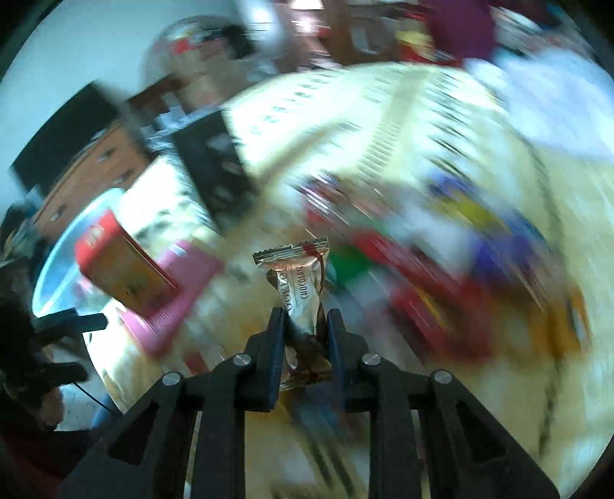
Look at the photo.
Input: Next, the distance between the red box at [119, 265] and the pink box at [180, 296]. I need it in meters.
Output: 0.101
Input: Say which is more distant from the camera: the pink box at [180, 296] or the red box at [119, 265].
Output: pink box
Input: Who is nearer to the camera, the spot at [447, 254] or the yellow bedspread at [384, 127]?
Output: spot at [447, 254]
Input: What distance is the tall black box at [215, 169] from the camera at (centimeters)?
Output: 28.4
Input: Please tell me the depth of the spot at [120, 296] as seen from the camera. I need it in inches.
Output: 8.2
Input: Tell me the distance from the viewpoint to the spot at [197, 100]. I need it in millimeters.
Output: 1321
